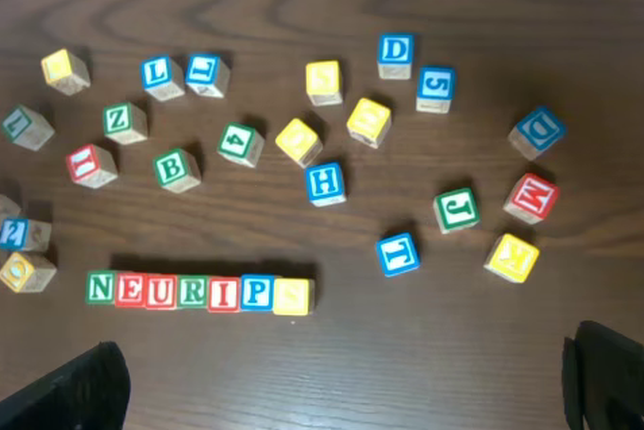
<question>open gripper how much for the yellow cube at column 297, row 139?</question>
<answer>3.8 centimetres.</answer>
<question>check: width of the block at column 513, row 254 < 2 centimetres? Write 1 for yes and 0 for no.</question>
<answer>0</answer>
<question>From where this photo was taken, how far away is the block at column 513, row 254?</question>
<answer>35.3 centimetres.</answer>
